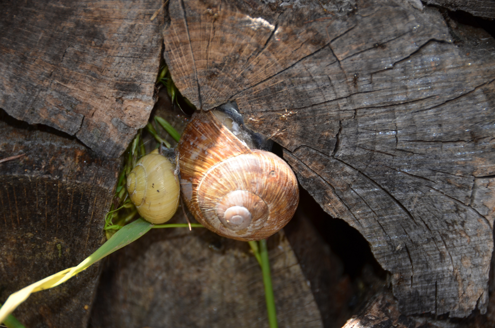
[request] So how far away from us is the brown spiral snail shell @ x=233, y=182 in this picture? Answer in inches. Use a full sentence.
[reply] Relative to the camera, the brown spiral snail shell @ x=233, y=182 sits at a depth of 4.2 in.
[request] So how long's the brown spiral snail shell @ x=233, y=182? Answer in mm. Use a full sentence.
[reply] Physically, the brown spiral snail shell @ x=233, y=182 is about 39 mm in length.
